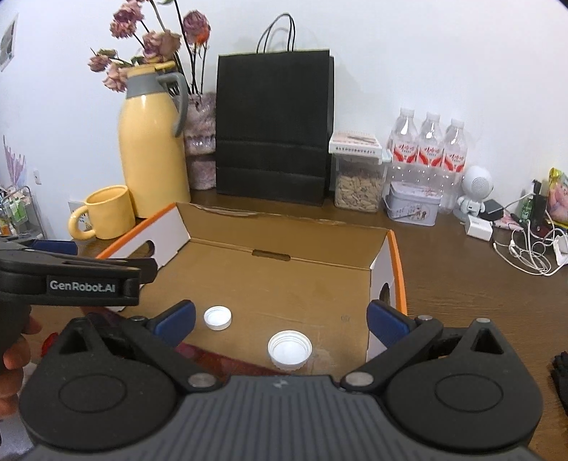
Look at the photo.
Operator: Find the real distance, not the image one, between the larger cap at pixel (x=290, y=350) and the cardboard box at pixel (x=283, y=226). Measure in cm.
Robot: 17.8
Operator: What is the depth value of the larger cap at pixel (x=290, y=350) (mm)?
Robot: 237
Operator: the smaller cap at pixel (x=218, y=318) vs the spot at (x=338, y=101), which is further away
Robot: spot at (x=338, y=101)
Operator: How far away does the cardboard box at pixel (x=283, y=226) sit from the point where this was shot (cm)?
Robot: 36.9
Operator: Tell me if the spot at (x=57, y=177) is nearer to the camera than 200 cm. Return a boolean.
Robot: true
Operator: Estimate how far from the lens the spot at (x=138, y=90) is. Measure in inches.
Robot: 15.9
